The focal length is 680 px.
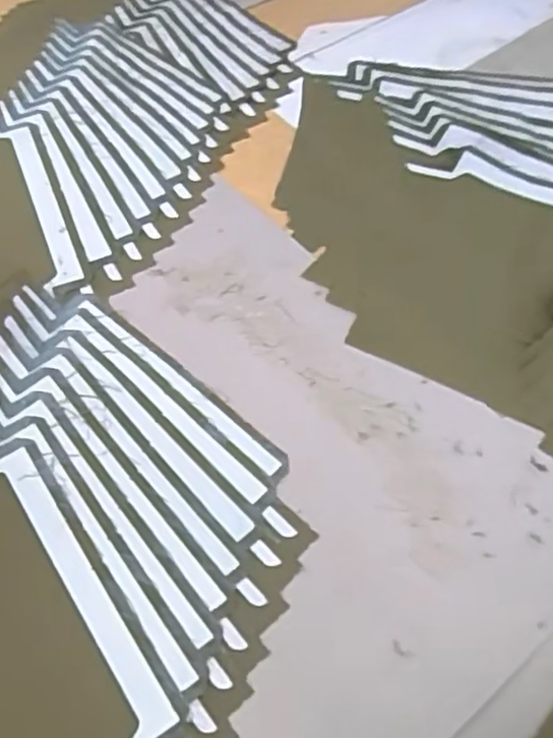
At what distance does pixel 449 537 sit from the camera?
20.75 inches

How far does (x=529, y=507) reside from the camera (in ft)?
1.778

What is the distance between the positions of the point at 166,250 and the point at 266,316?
12.0 cm

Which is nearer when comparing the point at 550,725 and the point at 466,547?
the point at 550,725

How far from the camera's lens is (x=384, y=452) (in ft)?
1.839

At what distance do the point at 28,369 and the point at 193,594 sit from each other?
234 millimetres

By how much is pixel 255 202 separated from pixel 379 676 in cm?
44.7

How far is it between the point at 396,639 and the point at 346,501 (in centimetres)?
10.3

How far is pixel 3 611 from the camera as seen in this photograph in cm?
47.0

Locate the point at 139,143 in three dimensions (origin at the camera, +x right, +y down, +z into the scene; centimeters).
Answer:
(-15.0, -24.1, 72.1)

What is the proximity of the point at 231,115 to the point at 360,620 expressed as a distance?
54.8 centimetres

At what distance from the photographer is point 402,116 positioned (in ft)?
2.548

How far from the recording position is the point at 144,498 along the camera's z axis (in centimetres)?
51.7

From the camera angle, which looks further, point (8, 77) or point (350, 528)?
point (8, 77)

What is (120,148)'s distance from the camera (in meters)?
0.717

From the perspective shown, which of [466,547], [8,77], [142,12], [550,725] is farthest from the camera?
[142,12]

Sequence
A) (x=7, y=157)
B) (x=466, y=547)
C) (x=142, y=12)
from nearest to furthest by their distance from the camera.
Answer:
(x=466, y=547) → (x=7, y=157) → (x=142, y=12)

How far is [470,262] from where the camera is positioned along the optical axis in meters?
0.661

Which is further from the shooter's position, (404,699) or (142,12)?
(142,12)

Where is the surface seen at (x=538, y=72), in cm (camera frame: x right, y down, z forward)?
(29.0, -33.8, 83.6)

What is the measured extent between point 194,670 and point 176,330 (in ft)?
0.931

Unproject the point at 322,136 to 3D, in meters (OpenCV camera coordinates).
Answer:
(0.045, -0.252, 0.760)

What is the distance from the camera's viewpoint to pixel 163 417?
55.8 cm
